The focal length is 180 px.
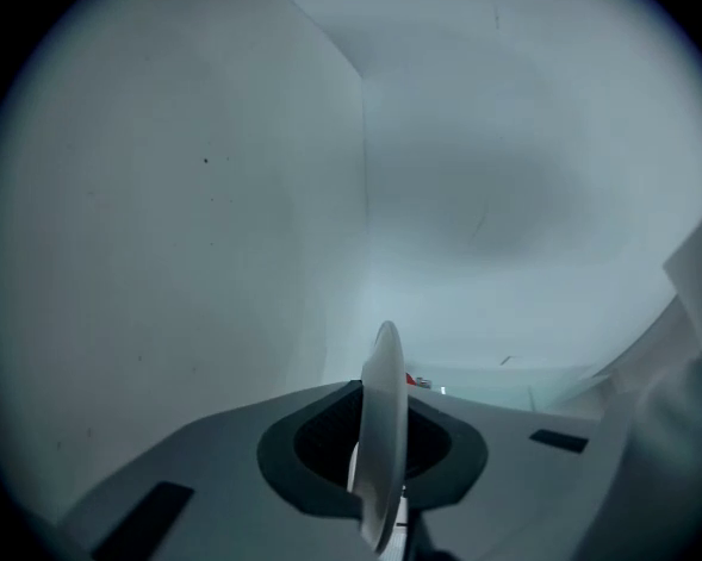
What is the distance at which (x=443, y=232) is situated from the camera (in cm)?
36.9

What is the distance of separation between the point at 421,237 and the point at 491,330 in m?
0.44

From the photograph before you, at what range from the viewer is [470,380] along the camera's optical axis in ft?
2.38

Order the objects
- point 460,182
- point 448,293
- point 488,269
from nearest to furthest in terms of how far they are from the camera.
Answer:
1. point 460,182
2. point 488,269
3. point 448,293

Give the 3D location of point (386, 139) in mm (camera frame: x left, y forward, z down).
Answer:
(-62, 283, -262)

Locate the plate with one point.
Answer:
[387,353]

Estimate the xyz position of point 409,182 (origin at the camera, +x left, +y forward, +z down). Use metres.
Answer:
(-0.113, 0.325, -0.197)

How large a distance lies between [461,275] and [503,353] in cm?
48.2

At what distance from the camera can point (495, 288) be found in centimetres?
41.2

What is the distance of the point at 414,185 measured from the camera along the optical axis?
32.5 cm

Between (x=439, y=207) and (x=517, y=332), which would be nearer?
(x=439, y=207)

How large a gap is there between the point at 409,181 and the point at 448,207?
0.10 m

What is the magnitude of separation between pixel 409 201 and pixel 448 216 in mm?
91

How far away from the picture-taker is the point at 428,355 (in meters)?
0.69

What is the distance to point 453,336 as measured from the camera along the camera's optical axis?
1.881ft

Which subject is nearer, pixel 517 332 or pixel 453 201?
pixel 453 201

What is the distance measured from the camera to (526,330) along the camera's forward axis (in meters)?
0.46

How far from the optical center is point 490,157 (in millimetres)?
244
